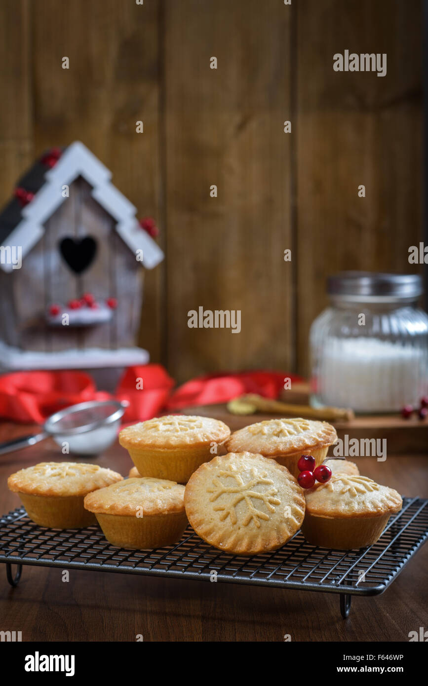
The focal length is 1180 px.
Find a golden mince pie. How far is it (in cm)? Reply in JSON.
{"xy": [243, 503], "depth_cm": 62.4}
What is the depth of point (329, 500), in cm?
64.4
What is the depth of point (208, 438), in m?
0.67
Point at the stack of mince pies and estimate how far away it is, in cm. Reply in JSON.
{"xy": [216, 489], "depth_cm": 63.1}
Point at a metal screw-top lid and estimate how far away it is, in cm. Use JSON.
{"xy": [374, 285], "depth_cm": 98.3}
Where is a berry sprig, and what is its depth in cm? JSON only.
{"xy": [82, 303], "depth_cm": 111.3}
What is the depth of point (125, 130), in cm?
124.1
